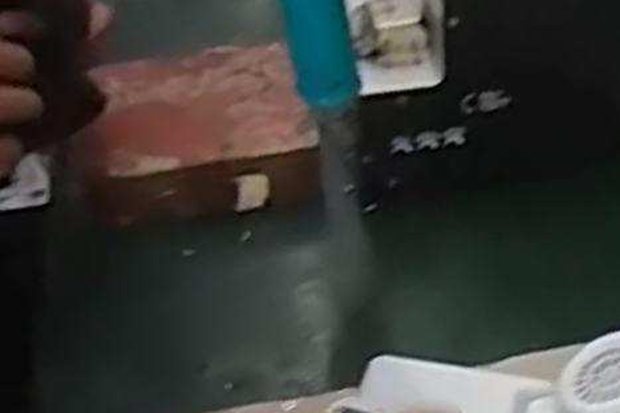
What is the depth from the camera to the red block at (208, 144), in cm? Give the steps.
Opposite edges: (67, 156), (310, 117)
Physical size parallel to the image plane ≈ 16.2 cm
Apparent size = √((310 - 67)² + (156 - 117)²) = 246 px
Focal length ≈ 1020 px
Depth = focal length × physical size / apparent size = 1020 × 16.2 / 246 = 67.2 cm
